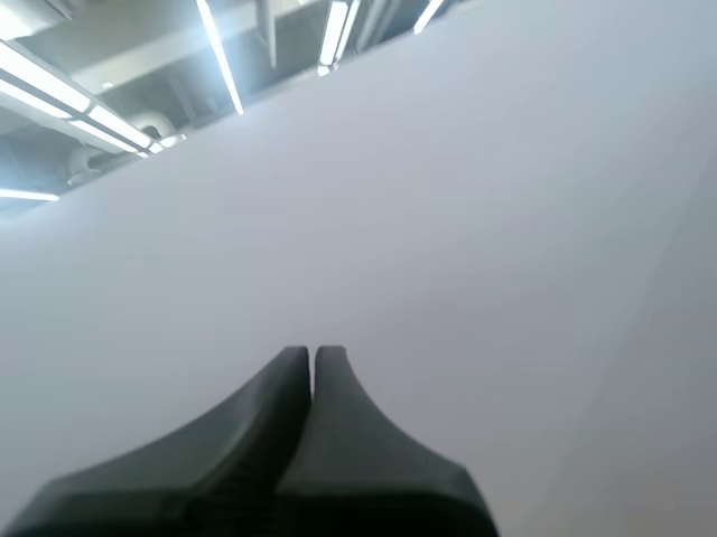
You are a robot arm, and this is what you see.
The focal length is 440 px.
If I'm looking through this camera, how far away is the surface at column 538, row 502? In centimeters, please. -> It's 53.7 cm away.
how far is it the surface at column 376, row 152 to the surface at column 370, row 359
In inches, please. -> Looks like 8.6 in.
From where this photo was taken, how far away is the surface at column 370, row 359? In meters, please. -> Somewhere near 0.471 m.
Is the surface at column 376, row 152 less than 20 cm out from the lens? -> no
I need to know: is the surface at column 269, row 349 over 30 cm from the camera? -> yes
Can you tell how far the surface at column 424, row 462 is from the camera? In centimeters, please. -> 6.1 cm or so.
